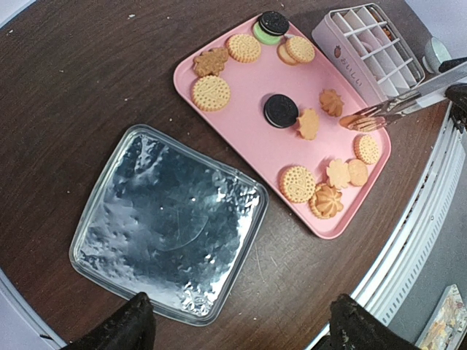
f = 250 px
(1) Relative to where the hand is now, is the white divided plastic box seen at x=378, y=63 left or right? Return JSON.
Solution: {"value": "right"}
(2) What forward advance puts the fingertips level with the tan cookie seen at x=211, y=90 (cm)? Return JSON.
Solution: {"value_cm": 24.0}
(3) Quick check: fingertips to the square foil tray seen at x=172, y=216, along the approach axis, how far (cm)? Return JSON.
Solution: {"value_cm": 16.3}
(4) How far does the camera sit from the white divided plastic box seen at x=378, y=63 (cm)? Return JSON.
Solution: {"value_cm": 32.4}
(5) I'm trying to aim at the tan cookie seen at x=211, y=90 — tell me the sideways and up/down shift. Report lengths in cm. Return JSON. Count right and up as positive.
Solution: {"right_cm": -3.7, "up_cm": 7.2}
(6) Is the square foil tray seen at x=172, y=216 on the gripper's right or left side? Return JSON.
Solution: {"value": "left"}
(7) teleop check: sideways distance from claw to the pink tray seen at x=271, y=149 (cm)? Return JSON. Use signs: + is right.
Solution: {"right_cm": 3.7}
